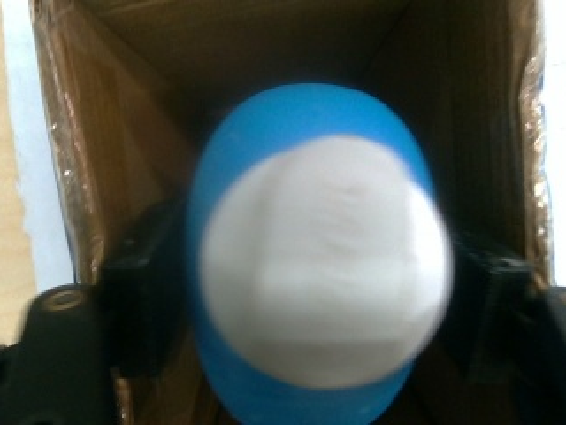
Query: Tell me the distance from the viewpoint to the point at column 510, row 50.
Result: 77 mm
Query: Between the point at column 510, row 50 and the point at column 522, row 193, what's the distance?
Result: 28 mm
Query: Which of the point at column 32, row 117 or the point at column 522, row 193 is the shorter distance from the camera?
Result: the point at column 522, row 193
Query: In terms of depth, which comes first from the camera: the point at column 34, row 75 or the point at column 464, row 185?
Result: the point at column 464, row 185
